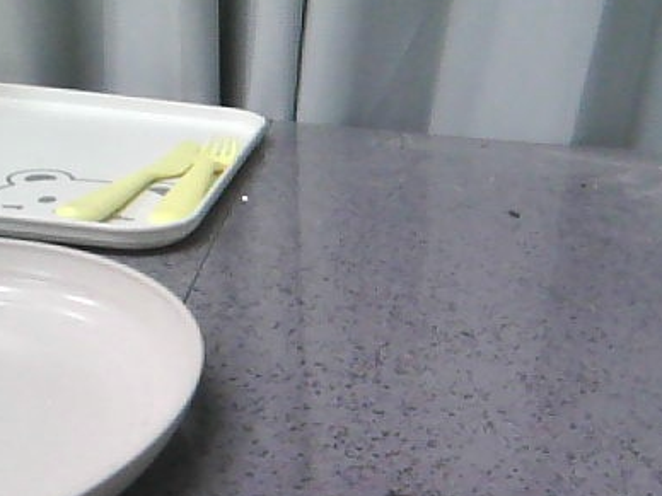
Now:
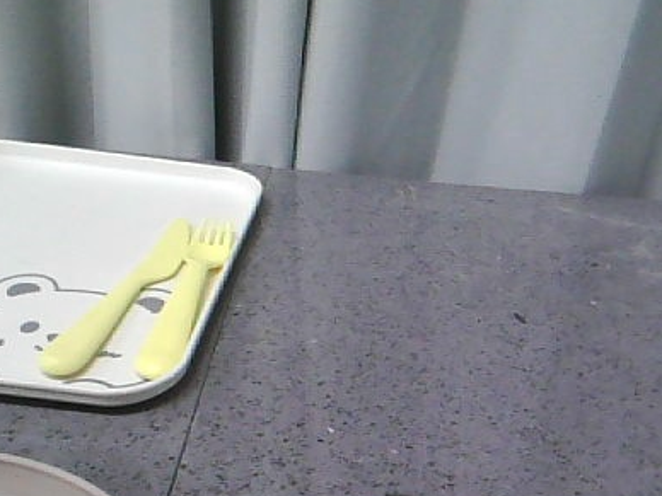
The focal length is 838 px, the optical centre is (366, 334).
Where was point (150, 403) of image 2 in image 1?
[162, 250]
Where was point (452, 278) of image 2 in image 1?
[448, 188]
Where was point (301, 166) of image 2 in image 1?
[302, 119]
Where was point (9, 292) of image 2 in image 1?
[26, 179]
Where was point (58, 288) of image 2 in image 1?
[73, 178]
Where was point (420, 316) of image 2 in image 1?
[418, 209]
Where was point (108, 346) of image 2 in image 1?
[122, 213]
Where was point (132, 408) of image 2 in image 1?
[144, 253]
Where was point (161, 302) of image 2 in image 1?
[169, 190]
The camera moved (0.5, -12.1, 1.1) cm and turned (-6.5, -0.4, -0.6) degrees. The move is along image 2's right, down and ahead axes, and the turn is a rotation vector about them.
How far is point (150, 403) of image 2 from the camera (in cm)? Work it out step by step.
Same point in image 1: (162, 250)
Lens distortion: small
Without the rotation = (162, 250) rotated by (6.5, 0.4, 0.6) degrees = (166, 151)
Parallax in y = 151 − 403 = -252 px
Pixels from centre = 151 − 334 = -183 px
Depth = (focal length × move down − pixels from centre × move ahead) ÷ parallax = (838 × (-12.1) − (-183) × 1.1) ÷ (-252) = (-10139.8 − (-201.3)) ÷ (-252) = -9938.5 ÷ (-252) = 39.4 cm
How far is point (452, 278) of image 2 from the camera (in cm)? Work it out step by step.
Same point in image 1: (448, 188)
Lens distortion: small
Without the rotation = (448, 188) rotated by (6.5, 0.4, 0.6) degrees = (458, 88)
Parallax in y = 88 − 278 = -190 px
Pixels from centre = 88 − 334 = -246 px
Depth = (focal length × move down − pixels from centre × move ahead) ÷ parallax = (838 × (-12.1) − (-246) × 1.1) ÷ (-190) = (-10139.8 − (-270.6)) ÷ (-190) = -9869.2 ÷ (-190) = 51.9 cm
